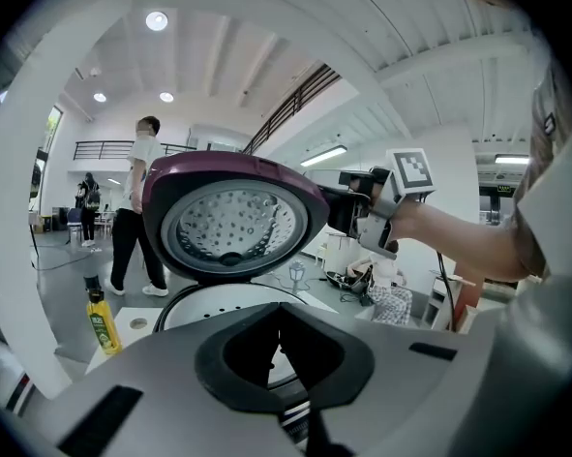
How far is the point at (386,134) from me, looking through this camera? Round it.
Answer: about 218 centimeters
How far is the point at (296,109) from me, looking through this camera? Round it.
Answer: about 255 centimeters
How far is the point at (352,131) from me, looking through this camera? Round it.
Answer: about 231 centimeters
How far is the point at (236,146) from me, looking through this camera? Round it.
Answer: about 684 centimeters
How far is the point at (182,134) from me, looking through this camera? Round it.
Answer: about 481 centimeters
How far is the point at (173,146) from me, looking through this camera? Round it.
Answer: about 464 centimeters
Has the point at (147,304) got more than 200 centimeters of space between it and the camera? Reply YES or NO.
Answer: NO
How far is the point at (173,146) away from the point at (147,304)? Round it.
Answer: about 644 centimeters
